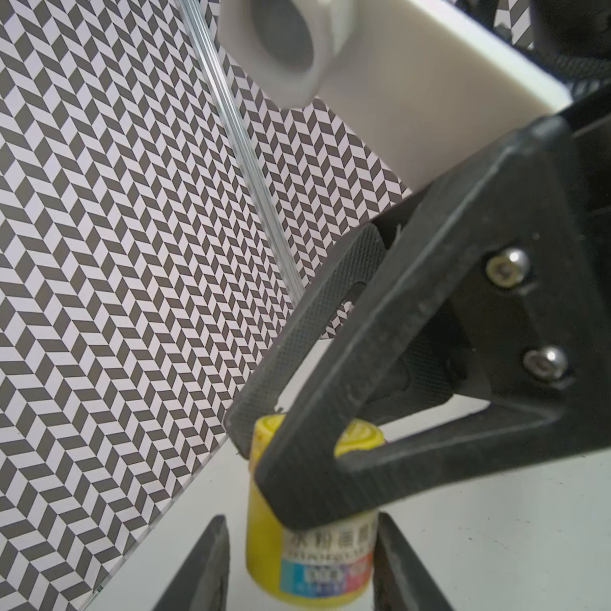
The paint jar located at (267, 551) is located 16 millimetres from the end effector's fingertips.
